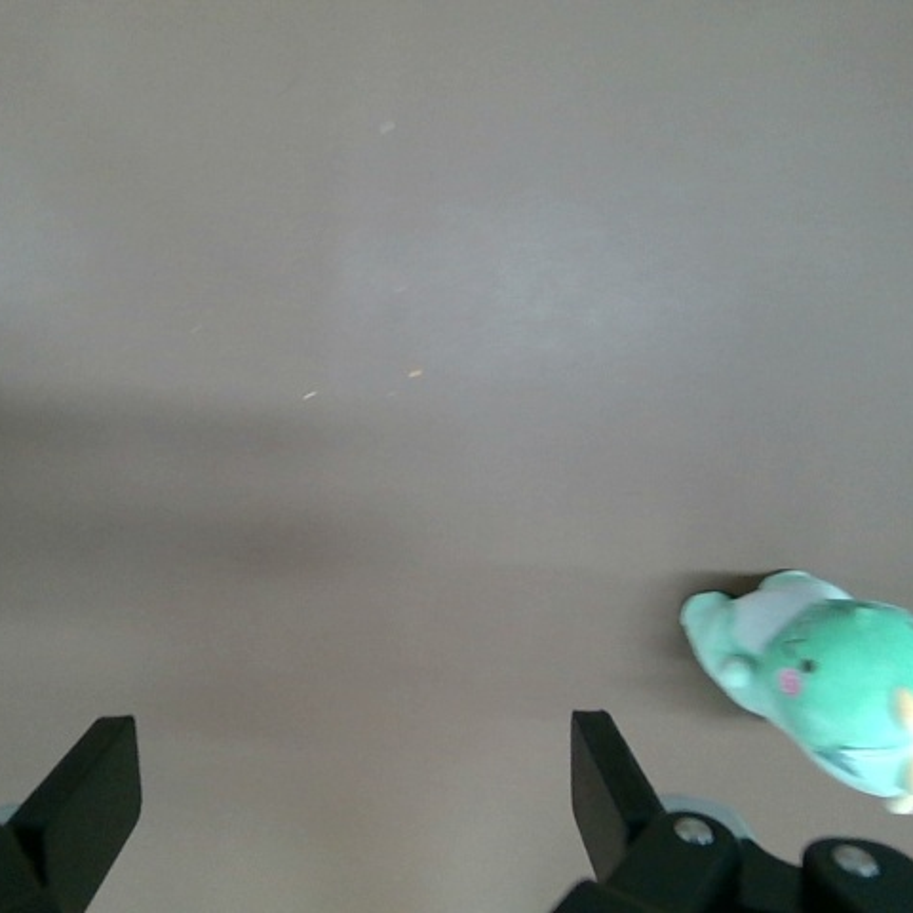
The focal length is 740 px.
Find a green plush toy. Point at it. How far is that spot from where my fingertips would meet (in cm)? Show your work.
Where the fingertips would meet: at (355, 727), depth ≈ 16.4 cm
Green plush toy: at (849, 674), depth ≈ 41.5 cm
Ahead = object depth - fingertip depth = 41.5 - 16.4 = 25.1 cm
Right of the fingertips ≈ 26.4 cm
Down from the fingertips ≈ 6.3 cm
Distance = √(ahead² + right² + down²) = √(25.1² + 26.4² + 6.3²) = 37.0 cm
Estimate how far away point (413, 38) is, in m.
0.522
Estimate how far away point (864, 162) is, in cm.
53.2
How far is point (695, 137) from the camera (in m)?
0.531
